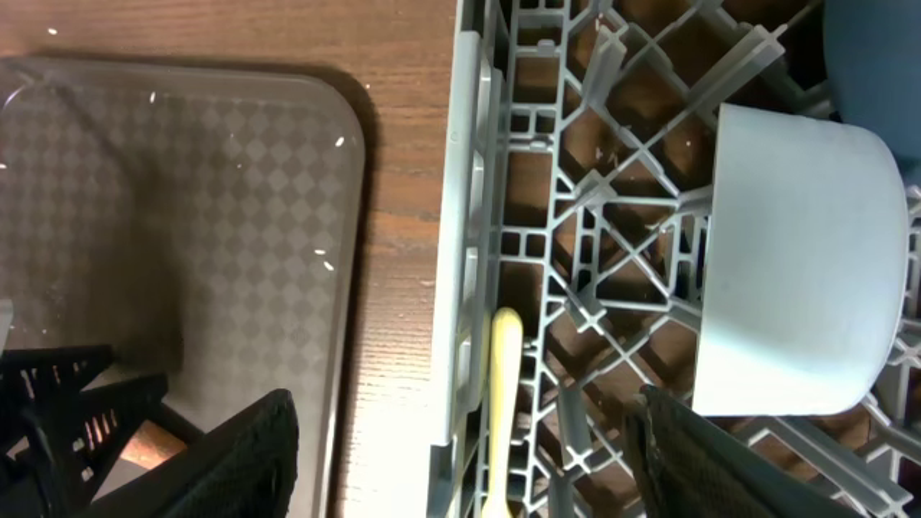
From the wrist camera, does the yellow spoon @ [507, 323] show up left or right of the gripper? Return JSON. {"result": "right"}
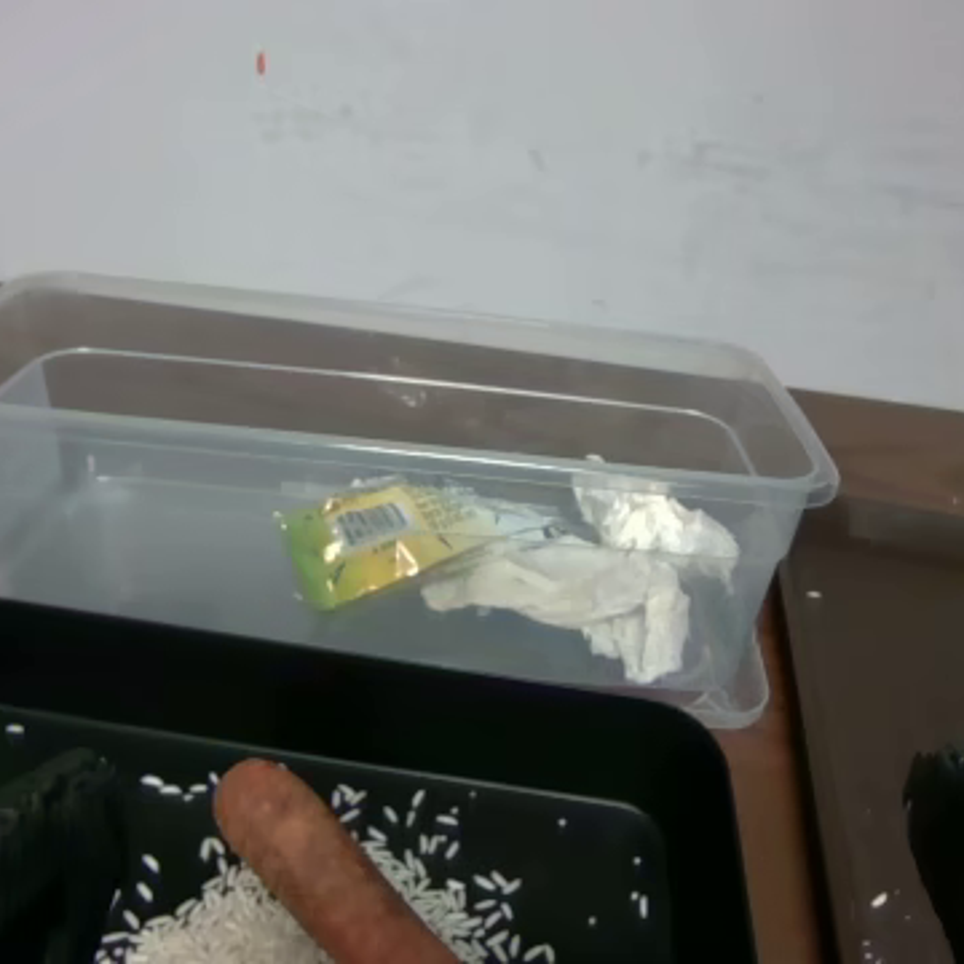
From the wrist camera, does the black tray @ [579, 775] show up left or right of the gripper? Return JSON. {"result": "right"}
